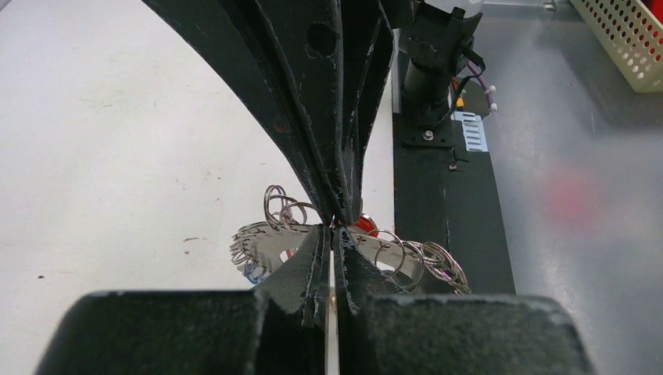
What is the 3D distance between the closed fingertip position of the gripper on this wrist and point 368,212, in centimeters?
25.8

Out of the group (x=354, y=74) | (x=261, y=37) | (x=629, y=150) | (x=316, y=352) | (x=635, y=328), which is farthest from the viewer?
(x=629, y=150)

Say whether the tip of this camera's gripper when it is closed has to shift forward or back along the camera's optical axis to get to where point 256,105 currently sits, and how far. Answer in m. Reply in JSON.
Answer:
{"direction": "back", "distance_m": 0.044}

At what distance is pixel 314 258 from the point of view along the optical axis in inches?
4.02

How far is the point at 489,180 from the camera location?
428mm

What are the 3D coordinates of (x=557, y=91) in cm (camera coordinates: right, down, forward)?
(33.7, -15.1, 51.1)

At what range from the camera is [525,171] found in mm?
437

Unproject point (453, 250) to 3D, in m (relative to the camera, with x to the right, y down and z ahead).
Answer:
(0.132, 0.067, 0.381)

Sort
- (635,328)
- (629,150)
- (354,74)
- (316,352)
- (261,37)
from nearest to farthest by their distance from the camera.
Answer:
1. (316,352)
2. (261,37)
3. (354,74)
4. (635,328)
5. (629,150)

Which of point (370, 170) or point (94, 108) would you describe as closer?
point (370, 170)

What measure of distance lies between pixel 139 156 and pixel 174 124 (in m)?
0.064

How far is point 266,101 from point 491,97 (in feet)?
1.571

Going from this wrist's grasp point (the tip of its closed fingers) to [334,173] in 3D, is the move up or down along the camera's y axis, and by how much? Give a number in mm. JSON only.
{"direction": "up", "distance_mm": 25}

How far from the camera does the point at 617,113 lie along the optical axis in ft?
1.607

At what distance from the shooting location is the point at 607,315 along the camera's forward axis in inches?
13.70

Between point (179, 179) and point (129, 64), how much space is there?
245 mm

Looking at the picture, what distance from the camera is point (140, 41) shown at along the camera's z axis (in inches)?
21.73

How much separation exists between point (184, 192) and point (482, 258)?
1.170 feet

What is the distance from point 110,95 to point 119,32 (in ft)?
0.488

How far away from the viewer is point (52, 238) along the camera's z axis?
1.249 ft

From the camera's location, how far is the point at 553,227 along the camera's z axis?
39.8 centimetres

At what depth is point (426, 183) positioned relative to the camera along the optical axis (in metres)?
0.426

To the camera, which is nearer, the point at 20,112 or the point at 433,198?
the point at 433,198

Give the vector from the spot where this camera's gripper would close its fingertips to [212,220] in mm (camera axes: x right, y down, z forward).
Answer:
(-143, 17, 246)

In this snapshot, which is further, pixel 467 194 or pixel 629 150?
pixel 629 150

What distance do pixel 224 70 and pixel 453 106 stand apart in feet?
1.347

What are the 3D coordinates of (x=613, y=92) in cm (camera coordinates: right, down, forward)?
(42.3, -15.0, 51.1)
